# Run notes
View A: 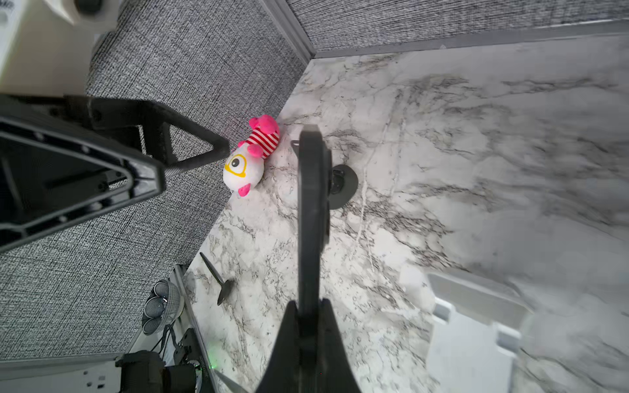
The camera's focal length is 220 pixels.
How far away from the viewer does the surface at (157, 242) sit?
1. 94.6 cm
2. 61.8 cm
2
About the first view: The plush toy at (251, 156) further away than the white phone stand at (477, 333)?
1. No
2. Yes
2
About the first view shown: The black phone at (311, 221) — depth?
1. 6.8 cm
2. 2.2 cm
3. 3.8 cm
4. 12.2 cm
1
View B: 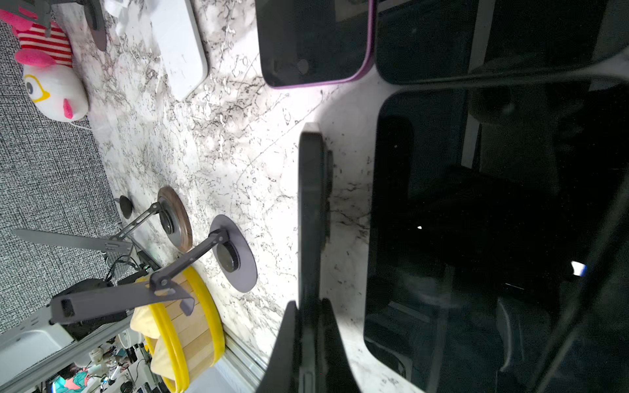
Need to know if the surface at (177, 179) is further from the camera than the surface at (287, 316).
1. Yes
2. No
1
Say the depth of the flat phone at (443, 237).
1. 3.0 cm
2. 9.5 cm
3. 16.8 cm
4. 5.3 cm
2
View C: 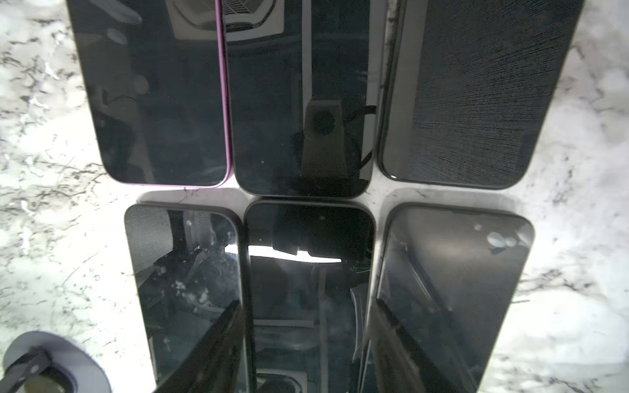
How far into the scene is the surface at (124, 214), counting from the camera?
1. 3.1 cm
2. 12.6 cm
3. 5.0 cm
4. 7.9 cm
2
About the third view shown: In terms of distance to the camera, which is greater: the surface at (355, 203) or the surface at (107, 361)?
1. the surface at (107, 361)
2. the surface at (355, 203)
1
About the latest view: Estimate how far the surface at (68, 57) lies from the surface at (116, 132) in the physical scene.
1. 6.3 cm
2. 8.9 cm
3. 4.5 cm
3
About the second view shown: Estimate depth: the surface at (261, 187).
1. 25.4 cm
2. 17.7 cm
2
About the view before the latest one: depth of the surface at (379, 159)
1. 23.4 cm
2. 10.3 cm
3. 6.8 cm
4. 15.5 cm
2
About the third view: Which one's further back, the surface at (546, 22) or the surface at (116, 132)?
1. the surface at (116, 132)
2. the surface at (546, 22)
1
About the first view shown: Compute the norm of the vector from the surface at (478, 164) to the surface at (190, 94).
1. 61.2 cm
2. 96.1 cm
1
